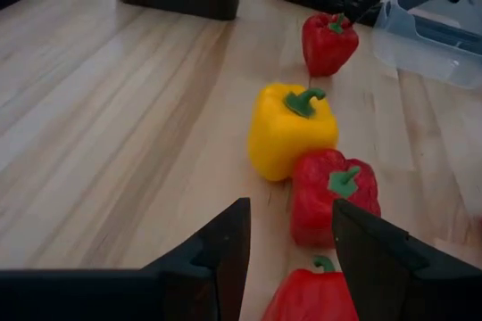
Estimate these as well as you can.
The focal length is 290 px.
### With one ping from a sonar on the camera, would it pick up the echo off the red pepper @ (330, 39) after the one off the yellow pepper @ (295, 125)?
yes

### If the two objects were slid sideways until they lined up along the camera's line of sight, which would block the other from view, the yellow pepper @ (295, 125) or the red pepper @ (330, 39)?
the yellow pepper

